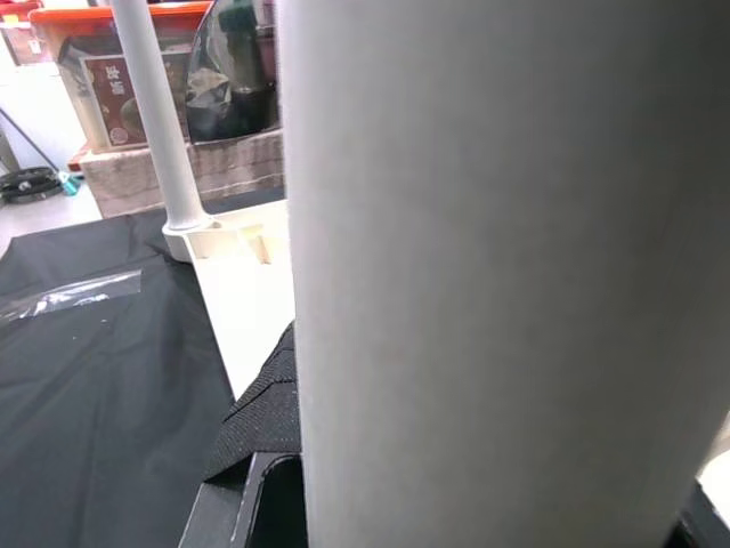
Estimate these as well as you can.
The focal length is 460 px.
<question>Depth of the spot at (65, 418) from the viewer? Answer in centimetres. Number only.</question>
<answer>30.5</answer>
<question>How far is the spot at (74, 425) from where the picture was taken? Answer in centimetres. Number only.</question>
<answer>30.0</answer>
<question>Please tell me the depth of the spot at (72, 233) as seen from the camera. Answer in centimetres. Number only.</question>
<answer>59.8</answer>
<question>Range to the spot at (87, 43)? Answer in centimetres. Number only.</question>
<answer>93.1</answer>
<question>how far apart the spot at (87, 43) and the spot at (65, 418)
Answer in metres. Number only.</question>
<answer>0.919</answer>
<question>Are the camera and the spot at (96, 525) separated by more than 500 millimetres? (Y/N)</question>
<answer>N</answer>
